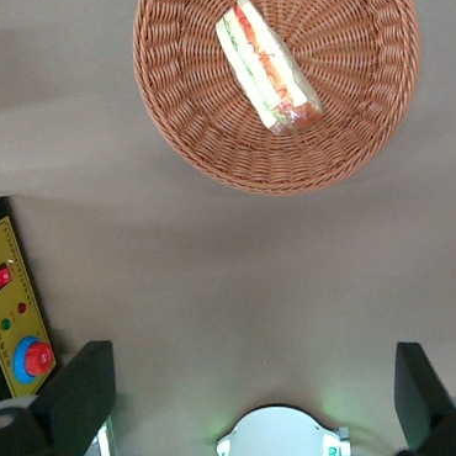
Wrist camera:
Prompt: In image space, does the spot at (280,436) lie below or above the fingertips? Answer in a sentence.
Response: In the image, the spot at (280,436) is below the fingertips.

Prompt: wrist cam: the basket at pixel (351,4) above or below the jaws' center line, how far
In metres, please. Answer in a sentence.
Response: In the end effector frame, the vertical misalignment between the approach axis and the basket is 0.196 metres up.

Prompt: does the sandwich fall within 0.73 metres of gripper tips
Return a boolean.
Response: True

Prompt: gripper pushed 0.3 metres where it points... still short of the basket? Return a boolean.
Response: True

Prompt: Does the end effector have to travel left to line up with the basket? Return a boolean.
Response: False

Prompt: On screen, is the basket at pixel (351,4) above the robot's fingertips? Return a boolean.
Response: True.

